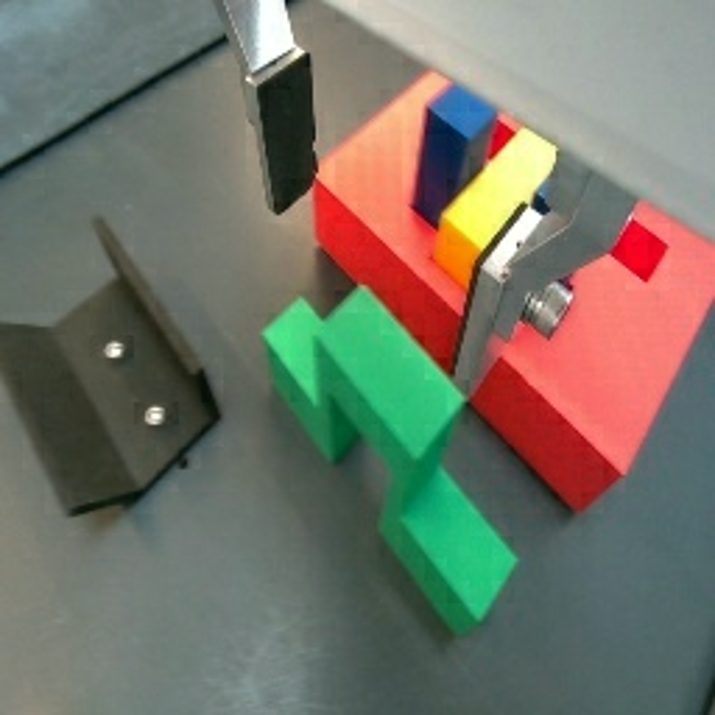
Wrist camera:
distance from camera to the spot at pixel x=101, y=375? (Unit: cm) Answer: 28.4cm
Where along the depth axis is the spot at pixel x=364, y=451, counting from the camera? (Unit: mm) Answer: 274mm
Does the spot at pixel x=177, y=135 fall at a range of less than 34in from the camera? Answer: yes
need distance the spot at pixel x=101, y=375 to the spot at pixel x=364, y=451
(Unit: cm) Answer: 17.6cm
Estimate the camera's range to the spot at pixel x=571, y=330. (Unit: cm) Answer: 24.8cm
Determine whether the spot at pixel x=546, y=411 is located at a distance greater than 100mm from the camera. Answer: yes
